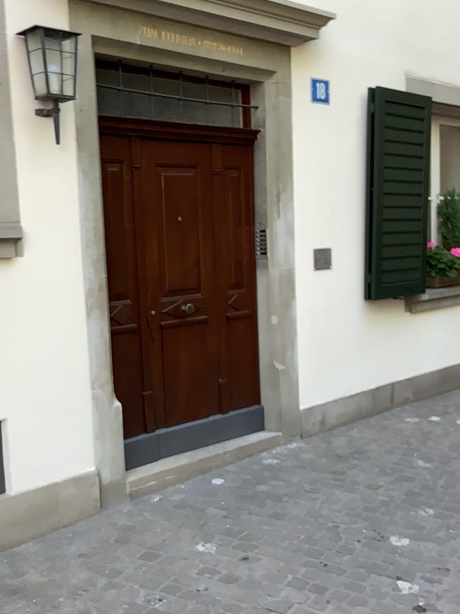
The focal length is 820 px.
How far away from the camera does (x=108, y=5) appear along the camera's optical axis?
4.23 meters

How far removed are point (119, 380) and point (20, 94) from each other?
5.43ft

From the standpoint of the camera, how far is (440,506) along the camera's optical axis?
4243 millimetres

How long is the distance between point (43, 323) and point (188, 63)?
5.87 ft

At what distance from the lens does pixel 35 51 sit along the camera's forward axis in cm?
391

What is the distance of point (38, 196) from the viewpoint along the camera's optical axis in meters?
3.94

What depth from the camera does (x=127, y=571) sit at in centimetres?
349

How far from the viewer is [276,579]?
3.42 m

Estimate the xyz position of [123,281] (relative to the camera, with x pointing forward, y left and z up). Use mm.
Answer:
(4595, 604, 146)

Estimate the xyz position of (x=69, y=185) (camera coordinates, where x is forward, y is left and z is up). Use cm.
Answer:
(408, 81, 61)

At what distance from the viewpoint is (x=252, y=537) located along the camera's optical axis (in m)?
3.86

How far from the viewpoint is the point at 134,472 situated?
4.59 m

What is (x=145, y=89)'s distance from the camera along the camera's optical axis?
4.64 metres

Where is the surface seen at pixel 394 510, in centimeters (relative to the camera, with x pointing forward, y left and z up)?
(419, -83, -103)
